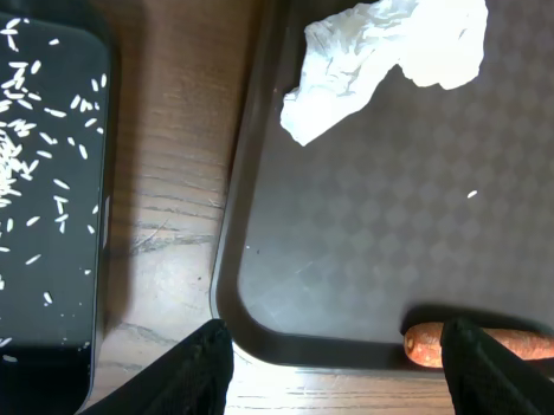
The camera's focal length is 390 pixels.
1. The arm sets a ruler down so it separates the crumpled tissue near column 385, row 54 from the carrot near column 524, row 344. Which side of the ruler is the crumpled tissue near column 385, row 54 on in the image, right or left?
left
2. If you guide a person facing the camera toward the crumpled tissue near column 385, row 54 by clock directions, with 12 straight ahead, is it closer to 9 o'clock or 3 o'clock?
9 o'clock
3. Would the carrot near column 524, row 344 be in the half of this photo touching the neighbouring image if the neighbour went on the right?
yes
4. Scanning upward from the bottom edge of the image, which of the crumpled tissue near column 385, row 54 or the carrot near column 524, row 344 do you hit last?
the crumpled tissue
